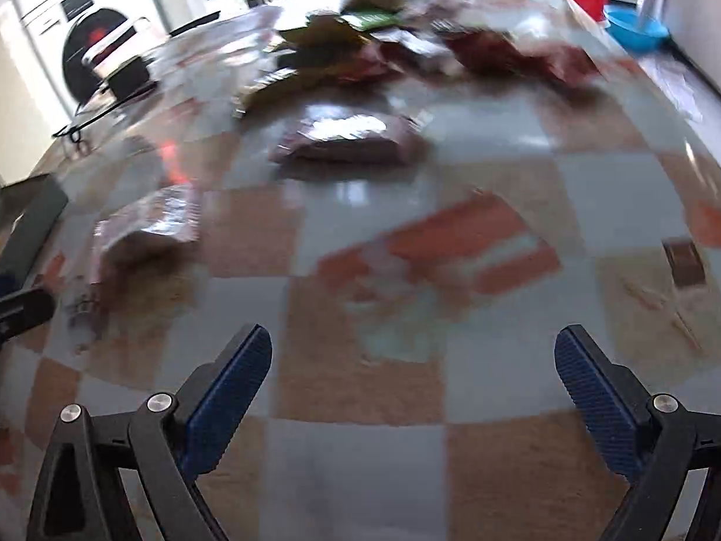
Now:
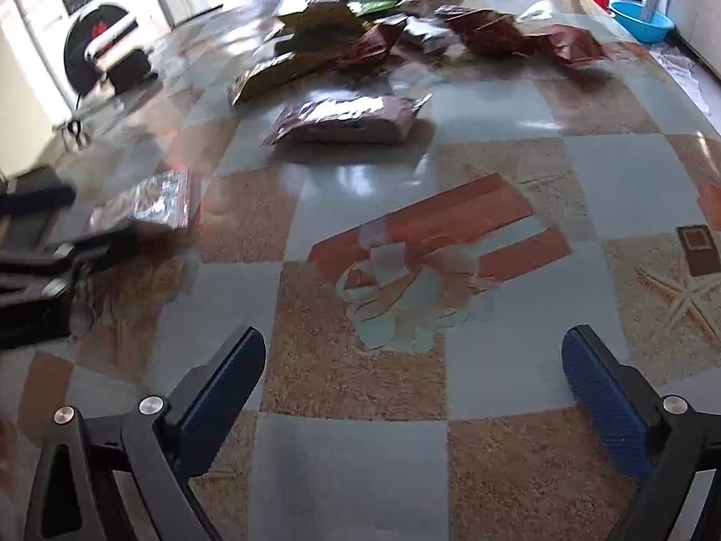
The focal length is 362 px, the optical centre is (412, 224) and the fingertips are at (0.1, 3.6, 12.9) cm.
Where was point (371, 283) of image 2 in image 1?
[373, 297]
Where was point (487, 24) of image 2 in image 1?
[485, 43]
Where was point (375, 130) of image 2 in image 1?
[378, 149]
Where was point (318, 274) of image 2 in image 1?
[323, 287]
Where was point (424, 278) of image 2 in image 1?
[424, 292]
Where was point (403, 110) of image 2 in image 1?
[404, 130]
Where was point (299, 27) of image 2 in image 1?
[299, 42]
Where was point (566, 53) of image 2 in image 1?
[561, 73]
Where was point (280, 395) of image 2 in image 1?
[288, 402]
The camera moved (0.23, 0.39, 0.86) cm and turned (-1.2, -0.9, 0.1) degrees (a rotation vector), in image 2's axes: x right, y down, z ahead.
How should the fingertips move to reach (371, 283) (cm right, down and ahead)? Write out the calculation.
Same point in image 1: (373, 297)
Lens distortion: small
Without the rotation = (373, 297) rotated by (1.2, 0.9, -0.1) degrees = (379, 289)
Disparity in x = 379 - 371 = 8 px, too small to triangulate
Depth ≈ 13.5 cm
Right of the camera = (x - centre x) * depth / focal length = (371 - 412) * 13.5 / 362 = -1.5 cm
Down from the camera = (y - centre y) * depth / focal length = (283 - 224) * 13.5 / 362 = 2.2 cm
Offset = (right, down, depth) - fingertips = (-1.5, 2.2, 13.5) - (0.1, 3.6, 12.9) = (-1.6, -1.4, 0.6) cm
If I closed now, would that point be between the fingertips? maybe
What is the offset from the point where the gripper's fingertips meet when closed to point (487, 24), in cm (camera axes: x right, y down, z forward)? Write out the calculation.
Same point in image 1: (485, 43)
Lens distortion: too large to triangulate
Depth ≈ 21.2 cm
Right of the camera ≈ 5.0 cm
Down from the camera ≈ -13.4 cm
Offset = (right, down, depth) - fingertips = (5.0, -13.4, 21.2) - (0.1, 3.6, 12.9) = (4.9, -17.0, 8.3) cm
If I closed now, would that point be between the fingertips? no
